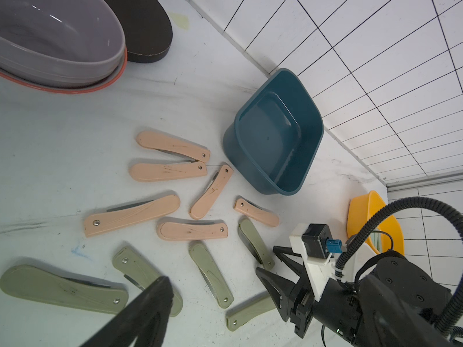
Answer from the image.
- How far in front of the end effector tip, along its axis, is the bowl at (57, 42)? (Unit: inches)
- approximately 7.0 inches
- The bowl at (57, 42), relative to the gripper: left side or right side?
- left
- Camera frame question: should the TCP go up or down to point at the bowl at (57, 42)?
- up
